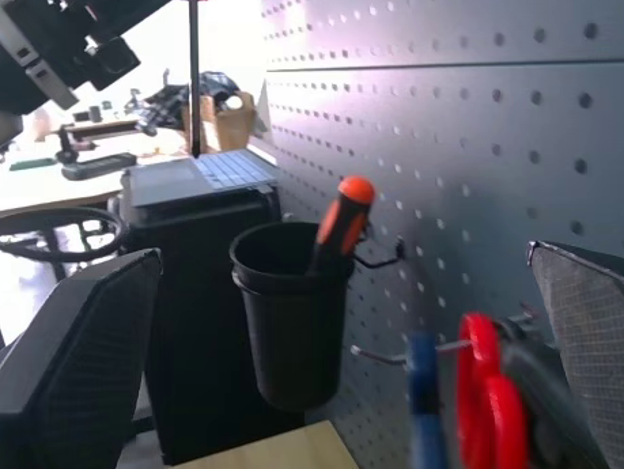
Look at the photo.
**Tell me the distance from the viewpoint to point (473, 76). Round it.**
25 cm

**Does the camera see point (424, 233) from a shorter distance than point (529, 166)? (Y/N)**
N

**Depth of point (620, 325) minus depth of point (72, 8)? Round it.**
-17 cm

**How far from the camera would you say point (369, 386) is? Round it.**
45 cm

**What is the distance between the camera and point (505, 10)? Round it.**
22 cm

